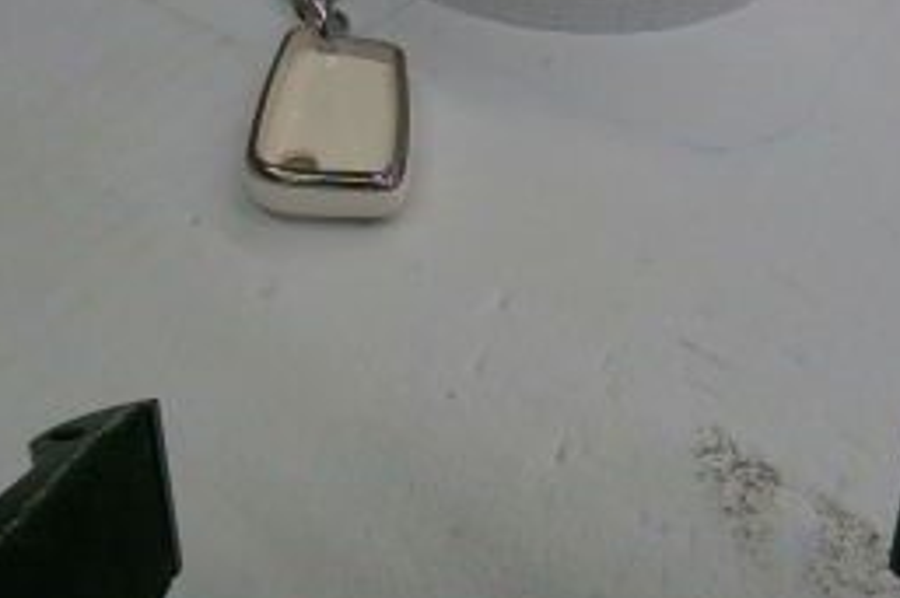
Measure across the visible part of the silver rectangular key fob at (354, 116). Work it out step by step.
Physical size ~ 3.8 cm
Edge pixels: (257, 111), (408, 120)
Apparent size = sqrt((408 - 257)**2 + (120 - 111)**2) = 151 px
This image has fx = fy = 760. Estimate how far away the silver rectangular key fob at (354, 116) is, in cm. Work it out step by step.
Depth = focal length * physical size / apparent size = 760 * 3.8 / 151 = 19.1 cm
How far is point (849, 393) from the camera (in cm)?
16.8
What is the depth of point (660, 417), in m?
0.163
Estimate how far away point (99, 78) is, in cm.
22.2
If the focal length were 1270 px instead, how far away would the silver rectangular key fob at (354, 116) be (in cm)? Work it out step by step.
Depth = focal length * physical size / apparent size = 1270 * 3.8 / 151 = 32.0 cm
